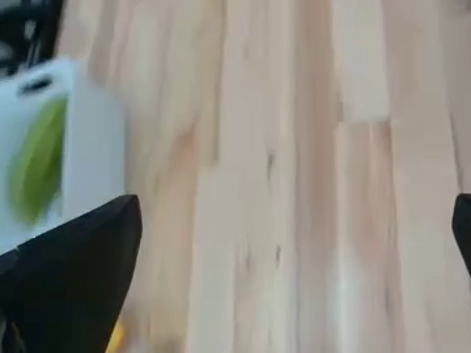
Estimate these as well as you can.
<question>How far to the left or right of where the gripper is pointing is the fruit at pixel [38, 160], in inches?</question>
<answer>left: 9.2</answer>
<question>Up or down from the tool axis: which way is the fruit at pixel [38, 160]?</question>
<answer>down</answer>
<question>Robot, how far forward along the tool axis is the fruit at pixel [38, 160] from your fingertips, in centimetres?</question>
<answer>29.8</answer>
